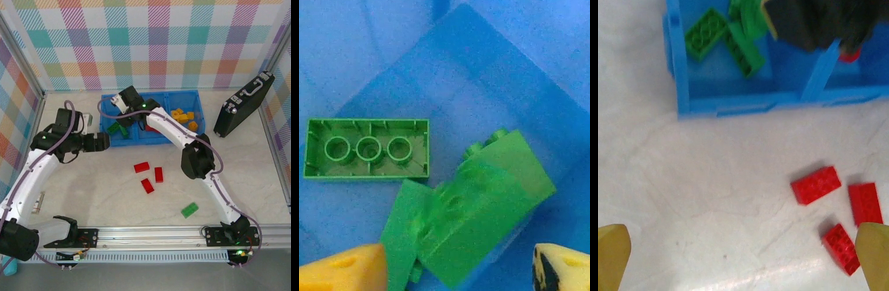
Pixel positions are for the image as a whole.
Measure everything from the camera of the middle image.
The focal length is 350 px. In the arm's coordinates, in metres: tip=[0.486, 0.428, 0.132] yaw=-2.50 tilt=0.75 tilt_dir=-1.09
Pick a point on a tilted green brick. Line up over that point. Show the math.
Tilted green brick: at (475, 215)
Where the gripper would land: (442, 253)
Offset right in the image: about 0.012 m
Offset up in the image: about 0.015 m
Image right, in the arm's axes = (cos(yaw), sin(yaw)) = (cos(-2.50), sin(-2.50)) = (-0.801, -0.598)
Image up, in the arm's axes = (-sin(yaw), cos(yaw)) = (0.598, -0.801)
Move = offset right * image right + offset up * image up = 0.012 * (-0.801, -0.598) + 0.015 * (0.598, -0.801) = (-0.001, -0.019) m
New position = tip + move = (0.486, 0.428) + (-0.001, -0.019) = (0.485, 0.409) m
Length of the move = sqrt((-0.001)^2 + (-0.019)^2) = 0.019 m
Lined up to begin with (within 0.02 m)? 0.019 < 0.02, so yes
